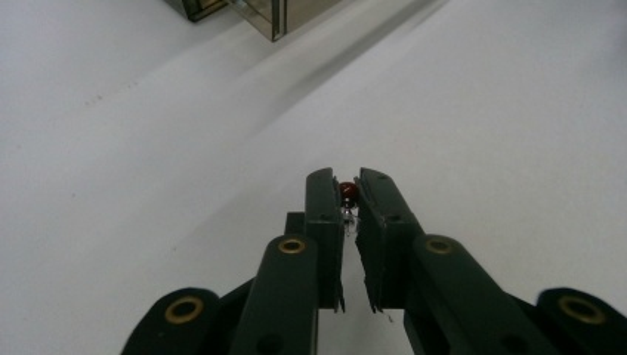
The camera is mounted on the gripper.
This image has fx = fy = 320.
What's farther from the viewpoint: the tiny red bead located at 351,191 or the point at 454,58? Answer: the point at 454,58
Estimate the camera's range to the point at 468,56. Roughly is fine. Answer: about 0.19 m
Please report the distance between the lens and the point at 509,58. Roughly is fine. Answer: about 0.19 m
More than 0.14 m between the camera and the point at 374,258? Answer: no
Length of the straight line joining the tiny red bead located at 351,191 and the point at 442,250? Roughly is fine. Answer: about 0.03 m
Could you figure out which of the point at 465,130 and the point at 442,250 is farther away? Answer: the point at 465,130
